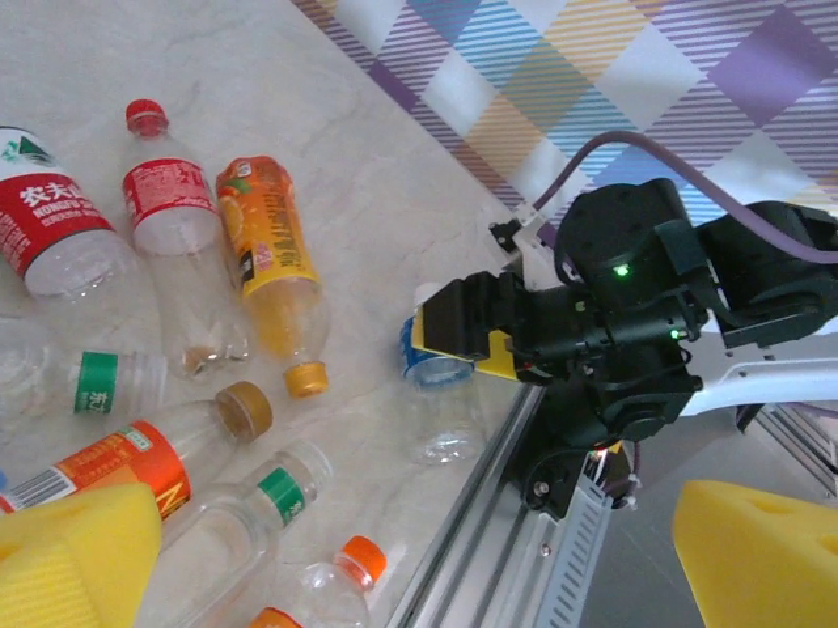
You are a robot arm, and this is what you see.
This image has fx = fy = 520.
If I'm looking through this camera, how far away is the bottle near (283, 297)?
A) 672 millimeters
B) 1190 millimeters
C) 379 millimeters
C
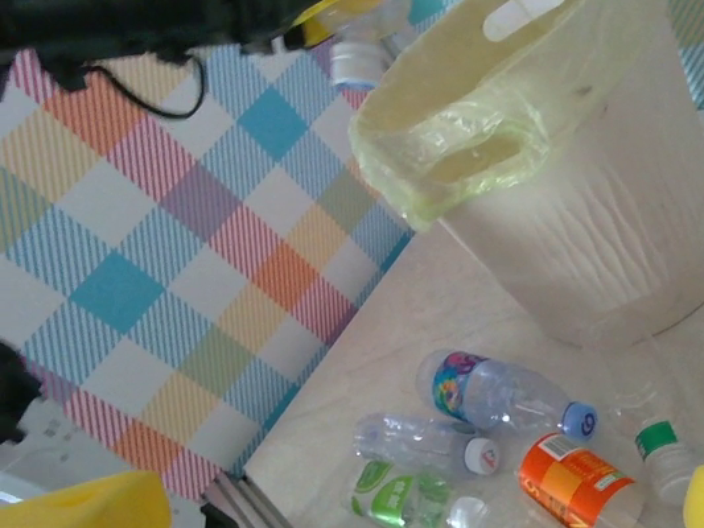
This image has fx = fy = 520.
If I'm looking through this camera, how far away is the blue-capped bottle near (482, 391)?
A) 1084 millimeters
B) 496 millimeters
B
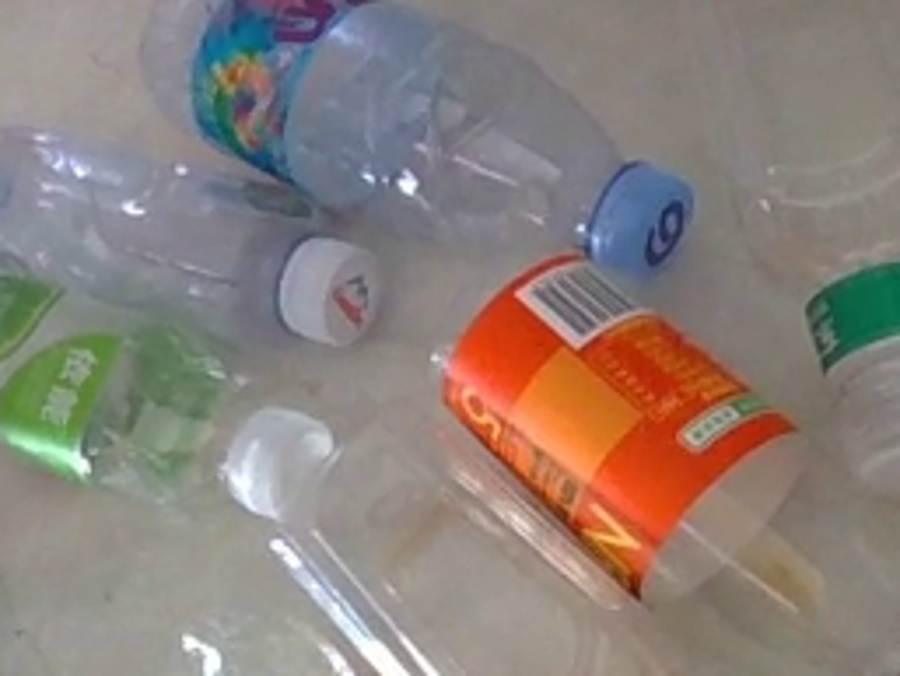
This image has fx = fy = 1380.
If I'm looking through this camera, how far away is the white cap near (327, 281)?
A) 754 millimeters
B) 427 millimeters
B
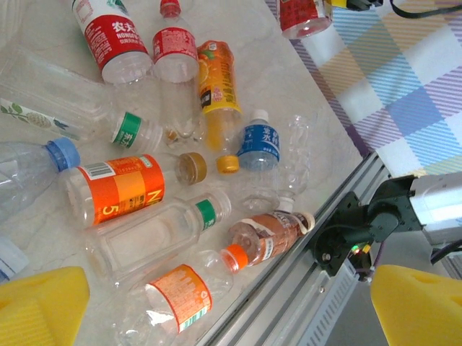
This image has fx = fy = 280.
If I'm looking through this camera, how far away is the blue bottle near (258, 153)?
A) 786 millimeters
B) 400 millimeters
B
